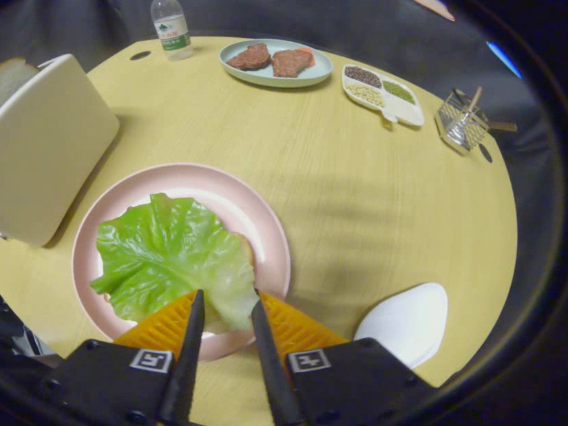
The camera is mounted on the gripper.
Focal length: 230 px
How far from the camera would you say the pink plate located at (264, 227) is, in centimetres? Roughly 19.3 centimetres from the viewpoint.
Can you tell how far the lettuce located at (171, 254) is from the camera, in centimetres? I'd estimate 16.1 centimetres.
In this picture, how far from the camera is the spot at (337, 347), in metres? Approximately 0.076 metres.
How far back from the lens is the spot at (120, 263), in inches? Roughly 5.9 inches from the viewpoint.
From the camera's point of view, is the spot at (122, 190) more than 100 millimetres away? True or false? true
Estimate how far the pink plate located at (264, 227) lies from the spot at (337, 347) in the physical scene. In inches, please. About 5.3 inches, straight-line.
